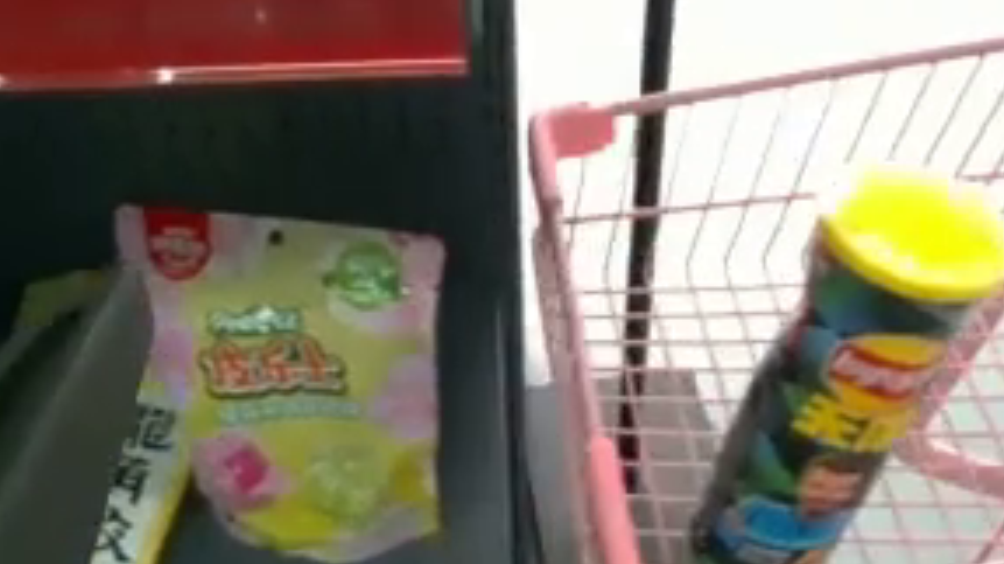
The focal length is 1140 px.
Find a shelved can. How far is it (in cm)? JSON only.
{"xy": [907, 257], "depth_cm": 38.7}
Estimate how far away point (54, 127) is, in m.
0.724
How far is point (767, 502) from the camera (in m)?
0.481
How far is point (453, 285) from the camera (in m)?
0.787
